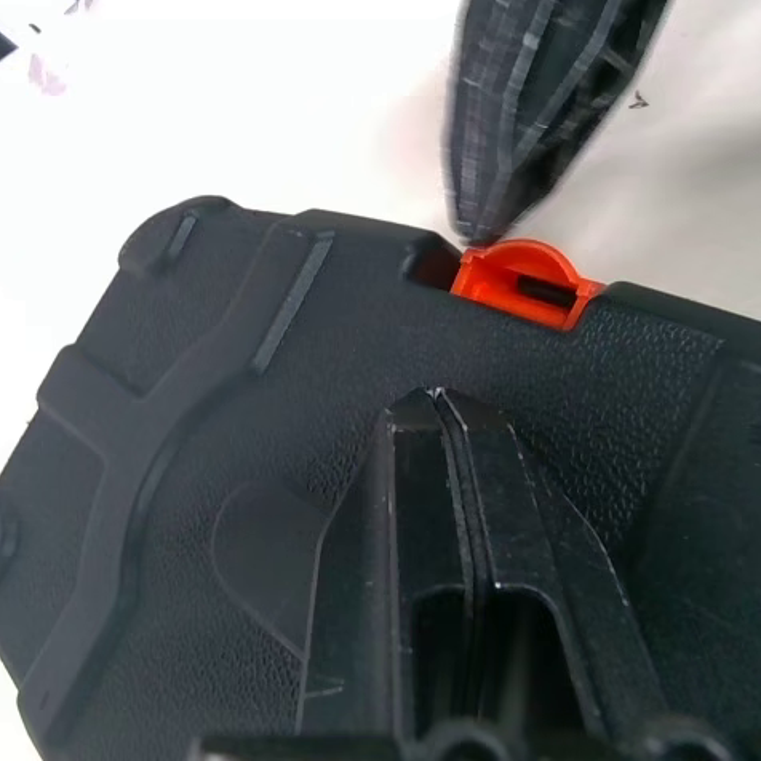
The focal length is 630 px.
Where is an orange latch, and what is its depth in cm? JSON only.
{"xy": [520, 277], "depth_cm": 12.2}
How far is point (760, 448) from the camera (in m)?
0.086
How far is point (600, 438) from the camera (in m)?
0.096
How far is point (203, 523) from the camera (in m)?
0.129
